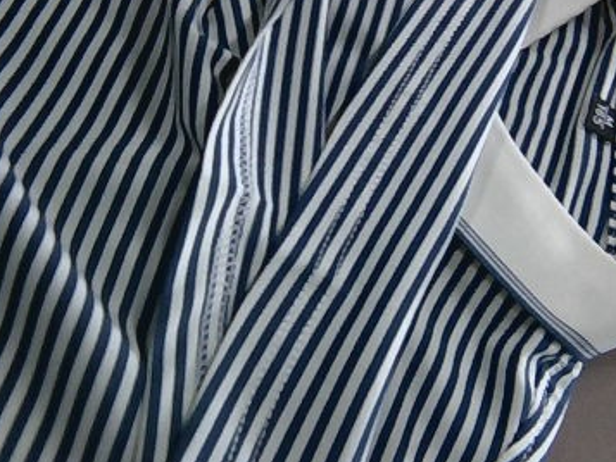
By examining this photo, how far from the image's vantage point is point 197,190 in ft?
0.745

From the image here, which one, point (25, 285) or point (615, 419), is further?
point (615, 419)

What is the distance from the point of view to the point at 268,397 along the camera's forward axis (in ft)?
0.731

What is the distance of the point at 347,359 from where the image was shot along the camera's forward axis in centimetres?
22.9

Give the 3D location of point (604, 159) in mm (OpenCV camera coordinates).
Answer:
(108, -26, 289)

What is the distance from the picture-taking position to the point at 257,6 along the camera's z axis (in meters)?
0.267

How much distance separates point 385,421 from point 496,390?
3.6 centimetres

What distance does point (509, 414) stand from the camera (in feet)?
0.780

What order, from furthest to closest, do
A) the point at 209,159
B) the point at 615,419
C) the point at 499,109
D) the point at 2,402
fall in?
the point at 499,109
the point at 615,419
the point at 209,159
the point at 2,402

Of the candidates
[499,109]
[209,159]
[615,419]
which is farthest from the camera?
[499,109]

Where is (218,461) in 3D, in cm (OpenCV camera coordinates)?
(-2.3, 5.9, 21.0)

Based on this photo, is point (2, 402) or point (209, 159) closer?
point (2, 402)

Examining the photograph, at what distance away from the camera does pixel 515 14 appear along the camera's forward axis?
29.5 cm

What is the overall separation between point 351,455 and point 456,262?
0.072 meters

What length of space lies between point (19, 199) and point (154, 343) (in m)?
0.054

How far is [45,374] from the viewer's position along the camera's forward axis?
0.686 ft

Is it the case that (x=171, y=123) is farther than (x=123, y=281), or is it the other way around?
(x=171, y=123)

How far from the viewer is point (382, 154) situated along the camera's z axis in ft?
0.863

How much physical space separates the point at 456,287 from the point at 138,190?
102mm

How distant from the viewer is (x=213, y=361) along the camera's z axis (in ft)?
0.721

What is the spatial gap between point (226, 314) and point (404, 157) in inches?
3.18

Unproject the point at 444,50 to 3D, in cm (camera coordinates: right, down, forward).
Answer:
(4.9, -6.5, 28.4)
